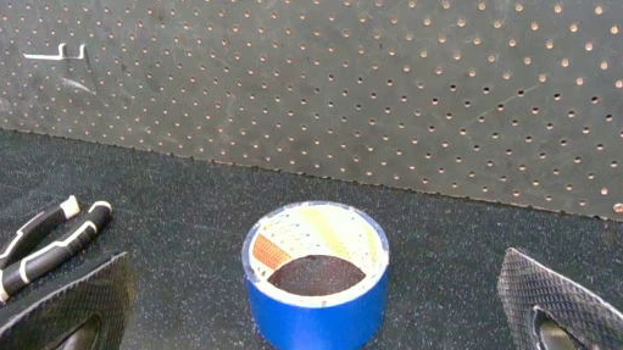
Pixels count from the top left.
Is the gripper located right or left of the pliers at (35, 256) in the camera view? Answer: right
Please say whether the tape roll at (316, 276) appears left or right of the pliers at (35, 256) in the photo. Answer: right
